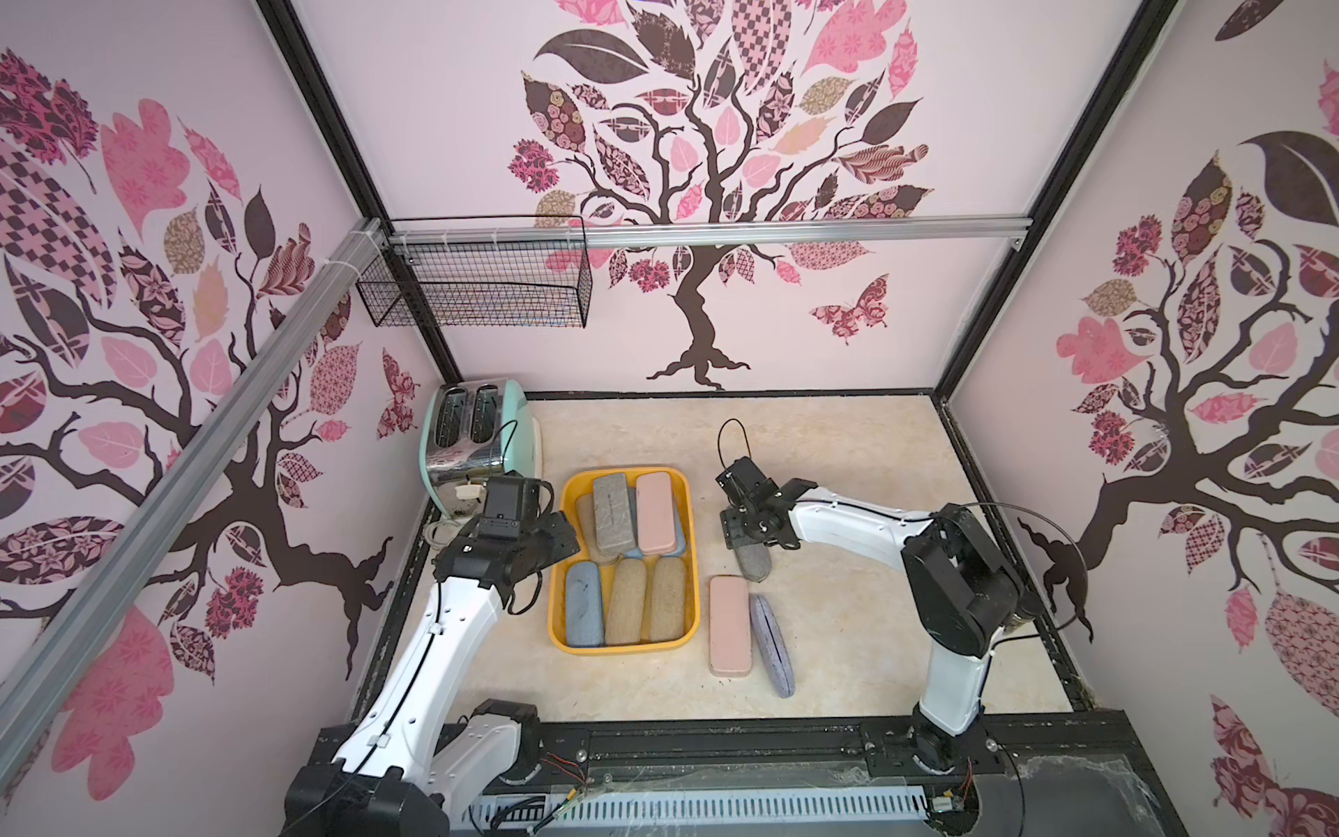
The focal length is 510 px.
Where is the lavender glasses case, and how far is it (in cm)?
(768, 634), 81.2 cm
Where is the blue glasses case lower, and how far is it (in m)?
(634, 553), 0.920 m
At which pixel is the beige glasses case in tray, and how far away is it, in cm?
(666, 600), 86.8 cm
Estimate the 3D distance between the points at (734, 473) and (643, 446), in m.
0.425
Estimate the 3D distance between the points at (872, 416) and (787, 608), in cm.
52.9
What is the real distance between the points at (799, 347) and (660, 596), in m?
0.670
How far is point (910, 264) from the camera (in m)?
1.051
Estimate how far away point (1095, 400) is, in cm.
82.7
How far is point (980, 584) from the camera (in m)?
0.512
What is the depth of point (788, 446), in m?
1.142
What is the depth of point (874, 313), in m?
1.141
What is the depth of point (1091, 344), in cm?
83.3
